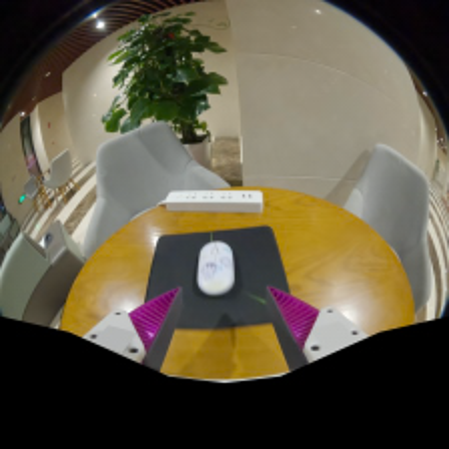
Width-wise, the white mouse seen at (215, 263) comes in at 5.5 cm.
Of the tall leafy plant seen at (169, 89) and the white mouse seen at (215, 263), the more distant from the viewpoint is the tall leafy plant.
